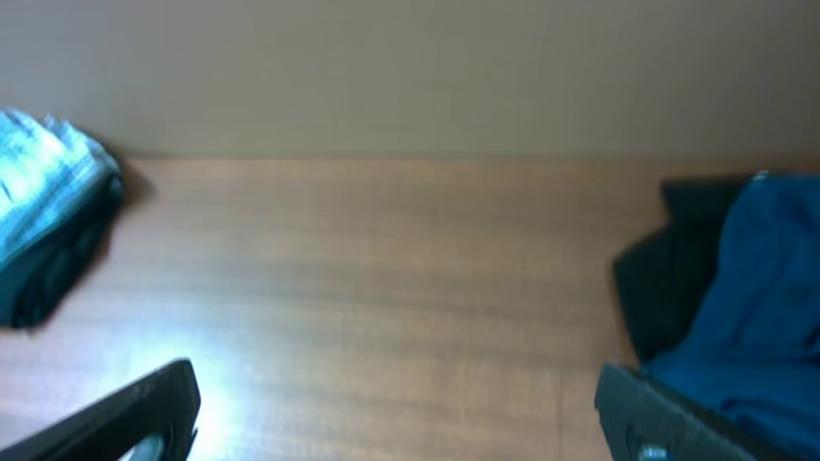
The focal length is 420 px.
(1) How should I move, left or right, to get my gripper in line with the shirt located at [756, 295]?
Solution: right
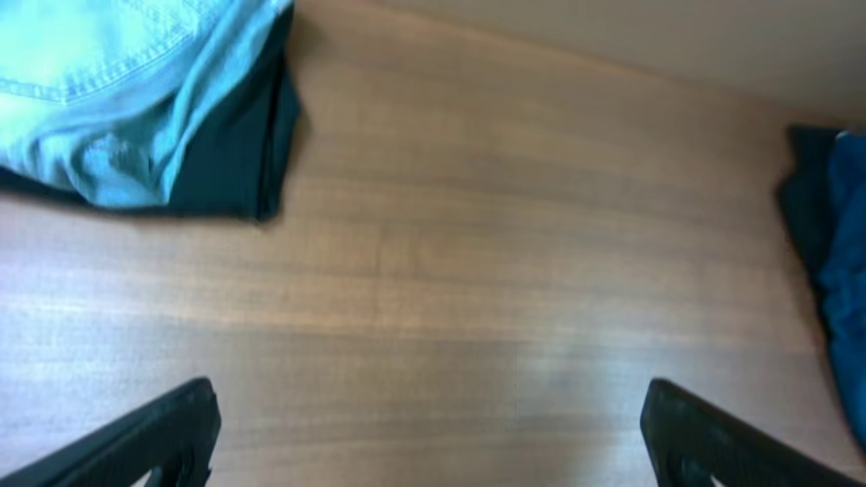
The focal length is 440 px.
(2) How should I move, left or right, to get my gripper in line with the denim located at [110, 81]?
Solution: left
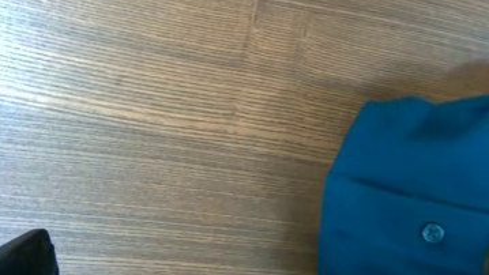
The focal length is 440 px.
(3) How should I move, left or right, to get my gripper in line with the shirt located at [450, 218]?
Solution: right
